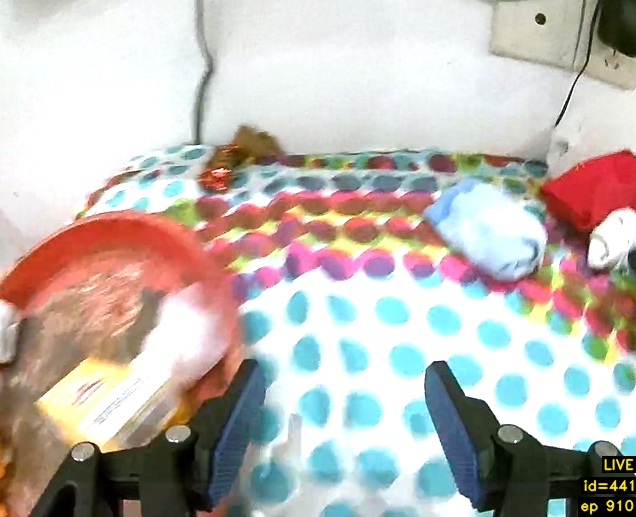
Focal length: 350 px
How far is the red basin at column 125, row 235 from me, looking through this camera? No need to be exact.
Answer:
~27 centimeters.
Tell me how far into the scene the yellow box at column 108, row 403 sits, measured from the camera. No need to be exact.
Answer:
~14 centimeters.
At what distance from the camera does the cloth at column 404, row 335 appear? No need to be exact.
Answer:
~21 centimeters.
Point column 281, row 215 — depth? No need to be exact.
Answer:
~28 centimeters.
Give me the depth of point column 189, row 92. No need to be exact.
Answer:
~31 centimeters.
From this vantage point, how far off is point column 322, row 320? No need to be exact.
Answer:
~21 centimeters.
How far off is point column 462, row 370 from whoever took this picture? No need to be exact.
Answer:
~19 centimeters.
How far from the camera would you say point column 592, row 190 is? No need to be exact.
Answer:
~21 centimeters.
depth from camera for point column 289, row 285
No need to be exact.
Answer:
~24 centimeters.
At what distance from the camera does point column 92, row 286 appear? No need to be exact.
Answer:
~26 centimeters.
